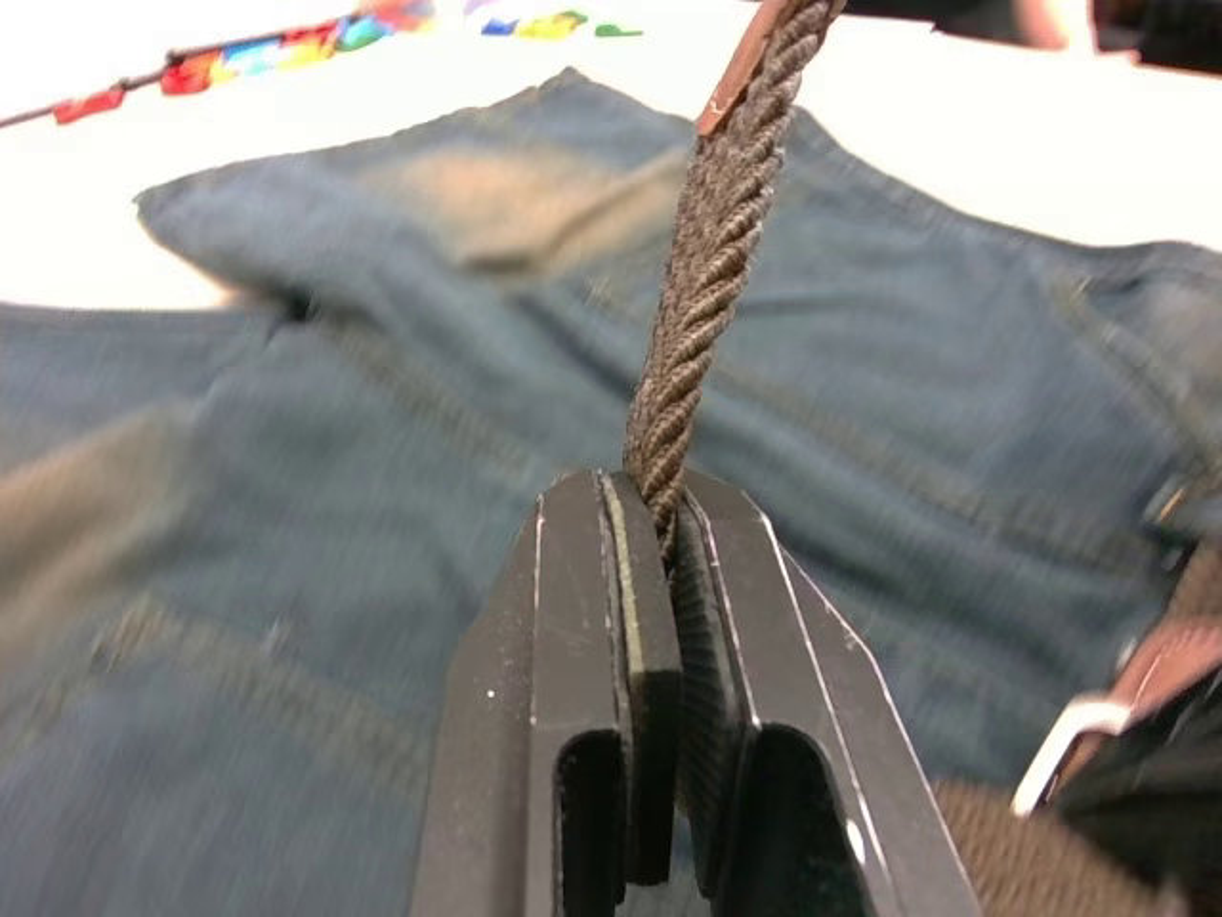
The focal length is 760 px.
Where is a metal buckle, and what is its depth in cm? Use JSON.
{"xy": [1093, 711], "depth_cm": 15.1}
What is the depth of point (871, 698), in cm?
6.1
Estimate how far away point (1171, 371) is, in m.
0.25
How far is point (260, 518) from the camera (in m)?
0.23
